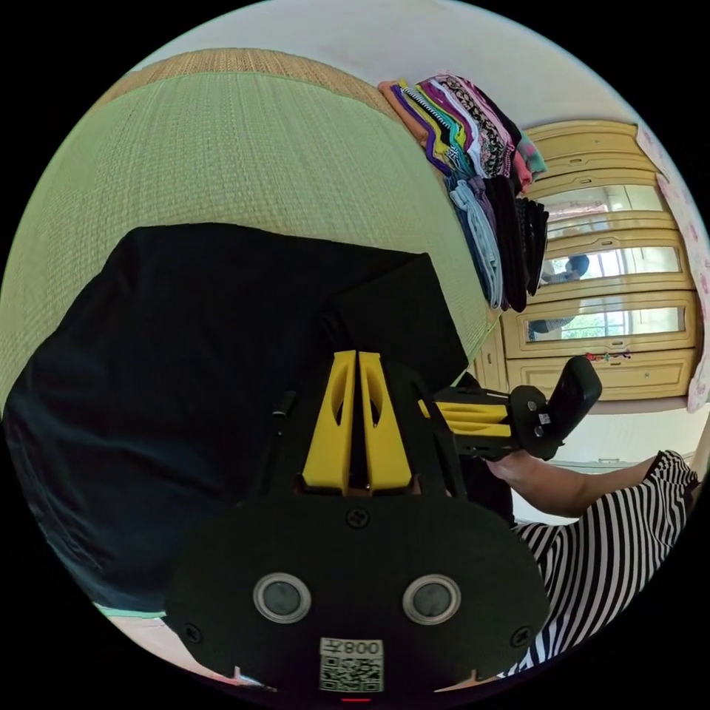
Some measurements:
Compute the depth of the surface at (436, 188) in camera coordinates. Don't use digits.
Forty-three centimetres.
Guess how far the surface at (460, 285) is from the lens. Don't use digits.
Forty-three centimetres.
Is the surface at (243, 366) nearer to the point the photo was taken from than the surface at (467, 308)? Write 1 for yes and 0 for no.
1
